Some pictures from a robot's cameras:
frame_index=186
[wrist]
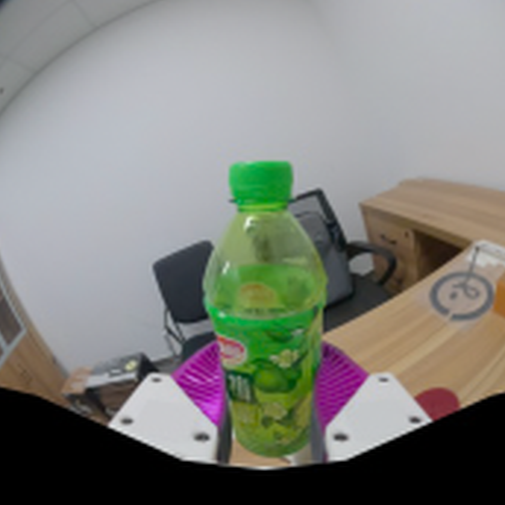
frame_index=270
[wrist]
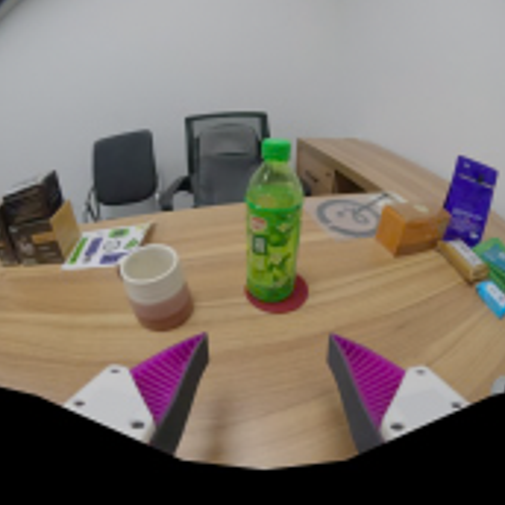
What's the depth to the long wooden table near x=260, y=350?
approximately 0.28 m
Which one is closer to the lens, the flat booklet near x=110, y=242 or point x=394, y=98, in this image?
the flat booklet near x=110, y=242
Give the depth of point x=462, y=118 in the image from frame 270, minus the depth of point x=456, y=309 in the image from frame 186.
0.26 m
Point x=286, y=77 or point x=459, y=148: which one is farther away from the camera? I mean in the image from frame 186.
point x=286, y=77
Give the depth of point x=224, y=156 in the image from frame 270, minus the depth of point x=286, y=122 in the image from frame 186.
-0.35 m
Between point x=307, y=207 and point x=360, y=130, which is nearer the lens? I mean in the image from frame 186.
point x=307, y=207
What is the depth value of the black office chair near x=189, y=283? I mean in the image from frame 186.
approximately 1.33 m
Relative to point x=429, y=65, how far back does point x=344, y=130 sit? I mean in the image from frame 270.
approximately 0.82 m
